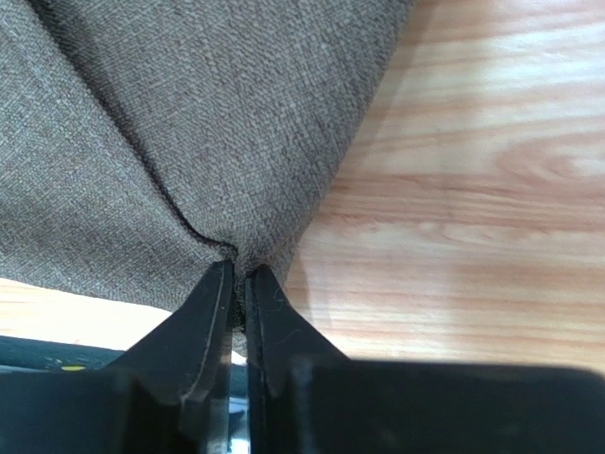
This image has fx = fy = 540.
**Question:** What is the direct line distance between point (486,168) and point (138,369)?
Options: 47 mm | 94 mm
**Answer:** 94 mm

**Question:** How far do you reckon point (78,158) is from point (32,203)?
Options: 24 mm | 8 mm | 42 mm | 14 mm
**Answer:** 24 mm

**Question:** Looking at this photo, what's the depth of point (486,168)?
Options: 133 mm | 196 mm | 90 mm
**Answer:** 133 mm

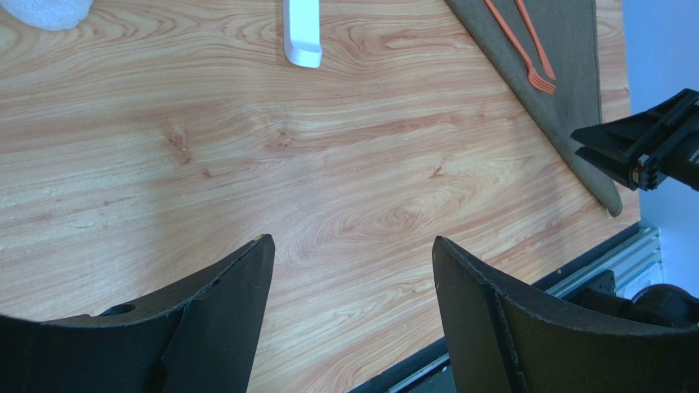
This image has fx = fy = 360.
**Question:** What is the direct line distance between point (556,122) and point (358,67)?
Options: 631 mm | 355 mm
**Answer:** 355 mm

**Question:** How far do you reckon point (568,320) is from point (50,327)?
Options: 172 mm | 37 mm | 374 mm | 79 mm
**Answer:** 79 mm

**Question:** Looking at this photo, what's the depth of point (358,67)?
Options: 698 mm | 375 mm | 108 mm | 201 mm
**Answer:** 375 mm

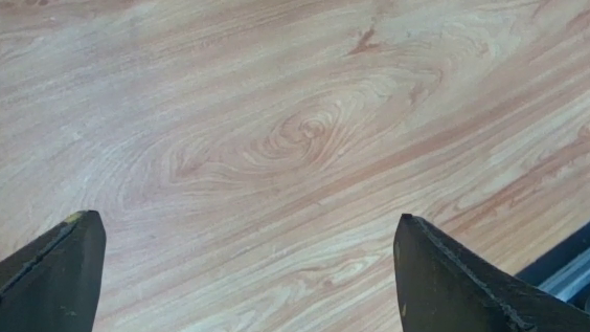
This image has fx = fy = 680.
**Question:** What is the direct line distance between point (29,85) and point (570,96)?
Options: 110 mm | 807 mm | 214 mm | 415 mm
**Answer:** 415 mm

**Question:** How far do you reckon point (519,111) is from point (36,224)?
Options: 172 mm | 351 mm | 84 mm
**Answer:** 351 mm

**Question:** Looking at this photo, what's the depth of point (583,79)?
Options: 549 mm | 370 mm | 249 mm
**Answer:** 549 mm

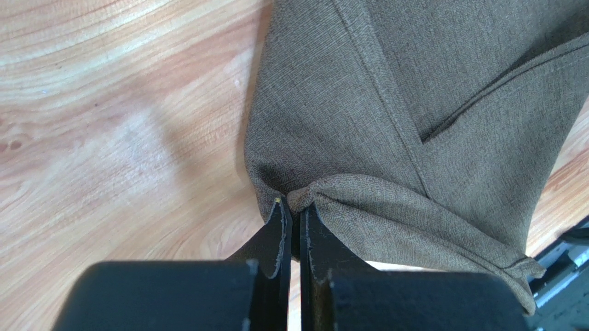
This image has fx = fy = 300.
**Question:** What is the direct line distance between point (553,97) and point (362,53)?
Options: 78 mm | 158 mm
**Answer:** 158 mm

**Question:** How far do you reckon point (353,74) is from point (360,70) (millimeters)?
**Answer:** 4 mm

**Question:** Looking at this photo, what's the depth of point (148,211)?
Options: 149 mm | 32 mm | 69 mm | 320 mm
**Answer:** 149 mm

